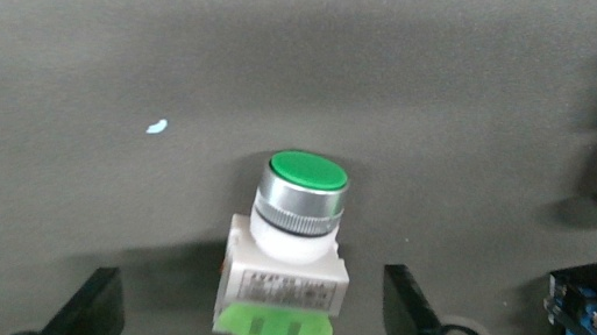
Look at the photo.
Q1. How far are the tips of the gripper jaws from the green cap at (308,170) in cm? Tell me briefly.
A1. Around 5.9 centimetres, I'd say.

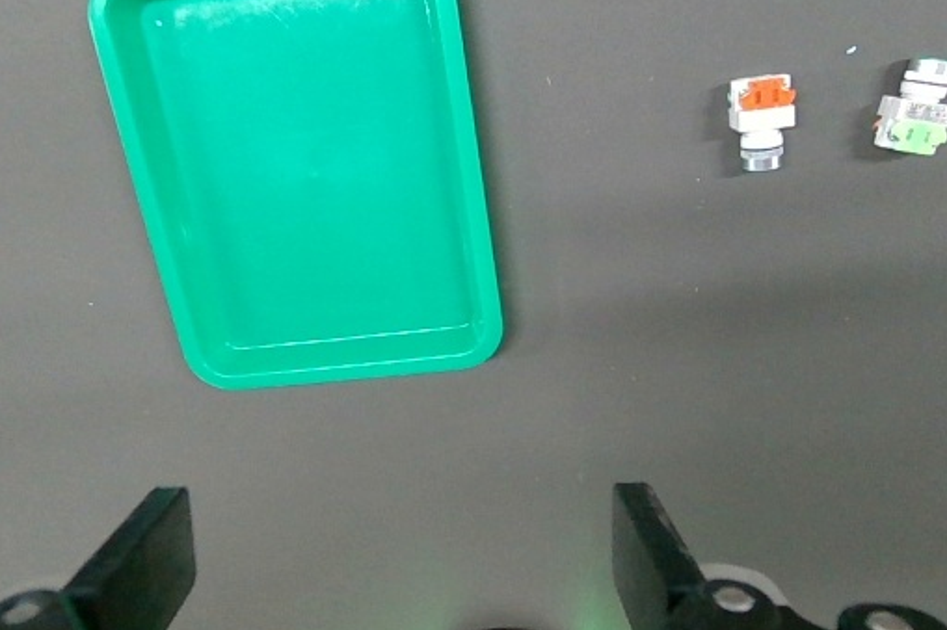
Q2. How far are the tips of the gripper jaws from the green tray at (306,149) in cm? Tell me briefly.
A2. Around 42.7 centimetres, I'd say.

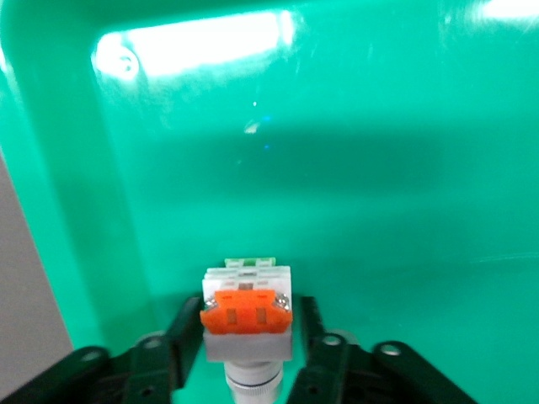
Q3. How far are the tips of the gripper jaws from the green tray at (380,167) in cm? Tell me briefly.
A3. Around 10.0 centimetres, I'd say.

